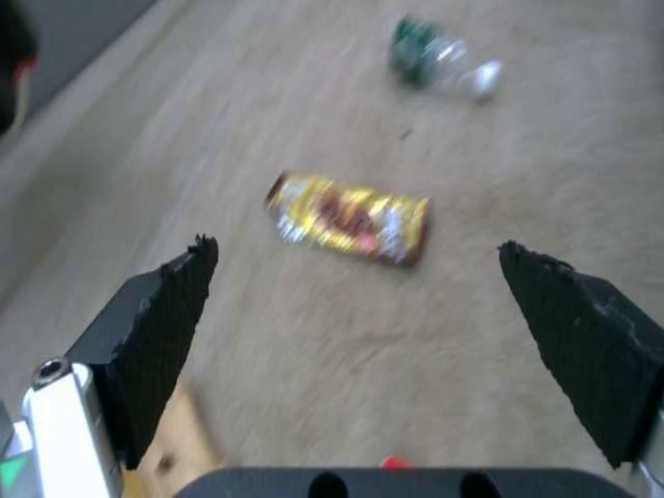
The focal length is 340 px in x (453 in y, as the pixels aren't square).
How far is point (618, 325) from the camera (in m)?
0.076
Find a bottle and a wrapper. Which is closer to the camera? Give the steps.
Bottle: at (443, 58), depth ≈ 47.3 cm
Wrapper: at (350, 218), depth ≈ 40.8 cm
Compare the depths: 40.8 < 47.3
Closer: wrapper
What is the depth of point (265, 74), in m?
0.639
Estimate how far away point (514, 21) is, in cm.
55.0
